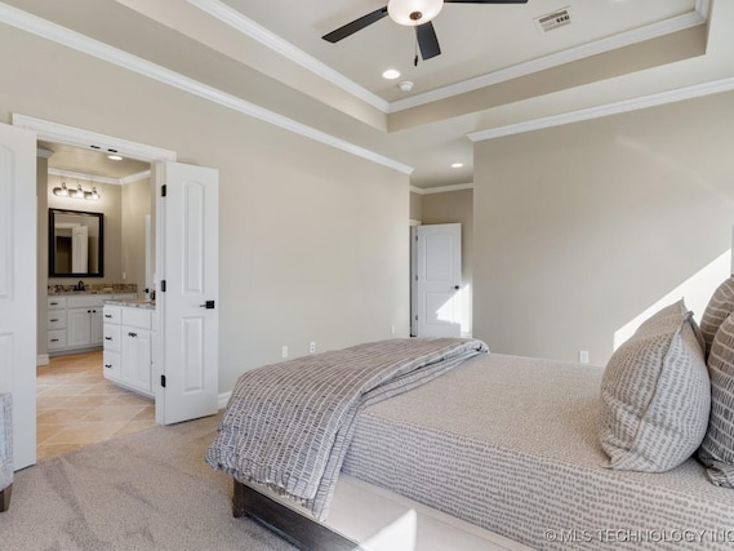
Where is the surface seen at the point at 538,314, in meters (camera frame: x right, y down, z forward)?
(1.75, 0.40, 4.15)

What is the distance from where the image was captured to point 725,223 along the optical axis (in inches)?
130

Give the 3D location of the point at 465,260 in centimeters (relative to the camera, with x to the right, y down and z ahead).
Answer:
(167, -26, 694)

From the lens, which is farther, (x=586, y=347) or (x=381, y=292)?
(x=381, y=292)

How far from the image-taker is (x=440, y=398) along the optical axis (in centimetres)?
162

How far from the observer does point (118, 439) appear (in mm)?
2850

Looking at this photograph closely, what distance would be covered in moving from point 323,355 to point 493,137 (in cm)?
338

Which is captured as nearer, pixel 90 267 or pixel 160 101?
pixel 160 101

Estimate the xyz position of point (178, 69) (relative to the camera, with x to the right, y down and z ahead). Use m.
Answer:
(-1.43, -1.56, 3.07)

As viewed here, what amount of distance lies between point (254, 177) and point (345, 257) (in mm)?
1496

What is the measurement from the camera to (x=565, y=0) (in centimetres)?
272

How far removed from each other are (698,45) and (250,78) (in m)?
3.27

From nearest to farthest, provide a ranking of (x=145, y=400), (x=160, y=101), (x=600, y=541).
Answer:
(x=600, y=541), (x=160, y=101), (x=145, y=400)

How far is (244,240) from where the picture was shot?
3.74m

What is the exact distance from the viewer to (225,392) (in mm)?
3579

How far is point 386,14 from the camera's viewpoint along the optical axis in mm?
2382

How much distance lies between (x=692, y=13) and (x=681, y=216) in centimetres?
153

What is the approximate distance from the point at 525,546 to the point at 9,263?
291 centimetres

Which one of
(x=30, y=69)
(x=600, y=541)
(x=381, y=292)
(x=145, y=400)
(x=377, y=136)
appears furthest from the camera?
(x=381, y=292)

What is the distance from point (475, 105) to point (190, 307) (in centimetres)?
312

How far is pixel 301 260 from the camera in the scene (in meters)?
4.31

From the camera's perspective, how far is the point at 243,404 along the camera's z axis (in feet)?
5.73

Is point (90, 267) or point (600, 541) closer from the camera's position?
point (600, 541)
